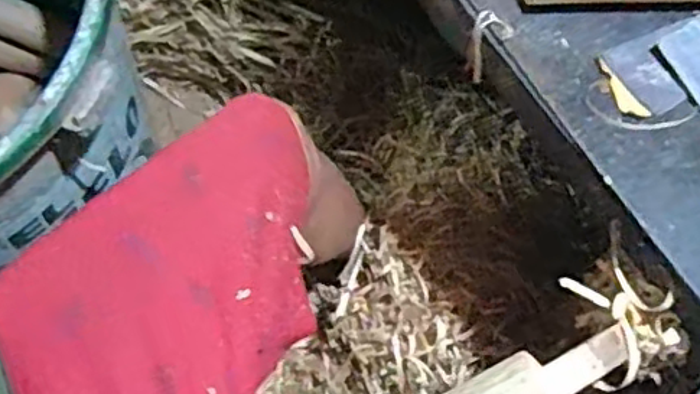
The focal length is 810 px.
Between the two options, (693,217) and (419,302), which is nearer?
(693,217)

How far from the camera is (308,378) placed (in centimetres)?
97.6

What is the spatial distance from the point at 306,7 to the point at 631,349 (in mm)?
700

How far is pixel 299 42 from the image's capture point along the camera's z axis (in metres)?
1.055

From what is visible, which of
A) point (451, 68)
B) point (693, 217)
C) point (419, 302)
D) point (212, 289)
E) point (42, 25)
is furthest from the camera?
point (451, 68)

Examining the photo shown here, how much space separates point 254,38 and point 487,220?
40.5 cm

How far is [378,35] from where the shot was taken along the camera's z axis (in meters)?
1.056

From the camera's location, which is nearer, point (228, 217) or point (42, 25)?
point (228, 217)

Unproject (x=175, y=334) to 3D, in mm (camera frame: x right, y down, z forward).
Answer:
(-118, 92, 546)

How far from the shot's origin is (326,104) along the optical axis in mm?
1079

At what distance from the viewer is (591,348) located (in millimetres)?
490

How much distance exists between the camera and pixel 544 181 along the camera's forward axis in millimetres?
956

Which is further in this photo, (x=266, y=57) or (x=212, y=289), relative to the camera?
(x=266, y=57)

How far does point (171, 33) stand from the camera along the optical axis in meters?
1.135

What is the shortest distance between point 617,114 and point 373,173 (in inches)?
21.39

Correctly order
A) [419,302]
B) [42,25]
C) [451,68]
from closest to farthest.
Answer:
1. [419,302]
2. [42,25]
3. [451,68]

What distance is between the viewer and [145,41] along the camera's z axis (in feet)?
3.769

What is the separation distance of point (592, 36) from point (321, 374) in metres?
0.544

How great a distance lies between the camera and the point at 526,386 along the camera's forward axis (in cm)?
46.4

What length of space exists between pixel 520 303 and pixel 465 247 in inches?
3.64

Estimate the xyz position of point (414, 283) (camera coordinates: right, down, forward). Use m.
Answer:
(0.068, 0.091, 0.845)

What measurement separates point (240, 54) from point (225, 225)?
532 mm

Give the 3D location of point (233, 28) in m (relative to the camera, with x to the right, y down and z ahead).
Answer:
(-0.155, -0.224, 1.072)
